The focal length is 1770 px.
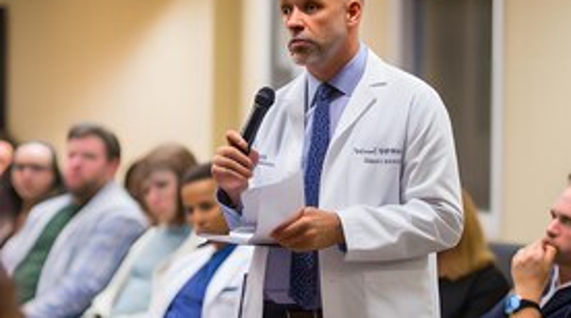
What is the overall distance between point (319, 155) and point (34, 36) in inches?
263

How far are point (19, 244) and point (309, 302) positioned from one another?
3.69 metres

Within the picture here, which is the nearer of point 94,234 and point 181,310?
point 181,310

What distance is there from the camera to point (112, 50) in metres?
9.65

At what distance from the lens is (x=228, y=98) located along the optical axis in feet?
28.5

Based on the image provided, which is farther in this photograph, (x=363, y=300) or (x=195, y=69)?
(x=195, y=69)

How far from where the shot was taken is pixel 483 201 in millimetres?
7336

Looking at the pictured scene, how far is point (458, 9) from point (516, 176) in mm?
830

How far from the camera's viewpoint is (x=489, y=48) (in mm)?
7275

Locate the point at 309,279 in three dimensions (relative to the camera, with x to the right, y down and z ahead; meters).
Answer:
(0.05, 0.28, 4.10)

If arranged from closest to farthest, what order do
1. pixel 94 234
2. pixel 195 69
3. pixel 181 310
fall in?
pixel 181 310, pixel 94 234, pixel 195 69

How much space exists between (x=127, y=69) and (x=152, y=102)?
0.38 metres

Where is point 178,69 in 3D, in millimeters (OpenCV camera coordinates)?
(-535, -453, 8893)

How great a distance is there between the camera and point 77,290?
7.00 meters

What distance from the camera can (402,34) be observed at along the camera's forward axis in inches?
299

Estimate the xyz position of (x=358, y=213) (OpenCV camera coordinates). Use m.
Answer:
(0.16, 0.12, 3.92)

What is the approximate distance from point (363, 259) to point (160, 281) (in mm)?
2308

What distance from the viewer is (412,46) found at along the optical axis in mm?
7647

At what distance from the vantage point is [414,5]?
7621 millimetres

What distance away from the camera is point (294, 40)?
414 cm

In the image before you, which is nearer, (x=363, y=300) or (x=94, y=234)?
(x=363, y=300)

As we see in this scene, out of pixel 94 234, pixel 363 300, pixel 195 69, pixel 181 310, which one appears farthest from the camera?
pixel 195 69

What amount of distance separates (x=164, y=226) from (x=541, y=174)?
147cm
